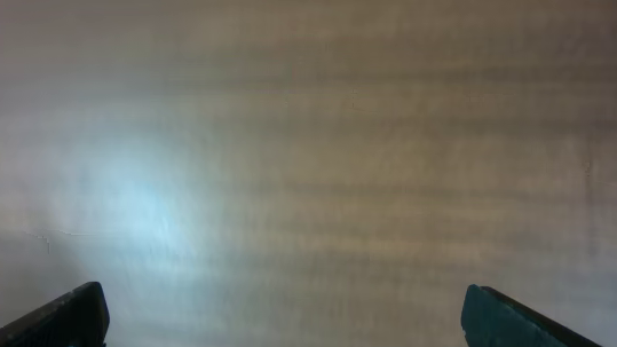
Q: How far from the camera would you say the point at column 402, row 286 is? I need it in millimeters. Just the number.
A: 283
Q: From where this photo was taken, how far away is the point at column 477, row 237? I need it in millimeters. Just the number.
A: 284
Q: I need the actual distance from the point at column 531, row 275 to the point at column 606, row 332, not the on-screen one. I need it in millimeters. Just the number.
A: 52
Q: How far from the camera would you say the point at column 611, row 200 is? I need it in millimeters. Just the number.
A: 274
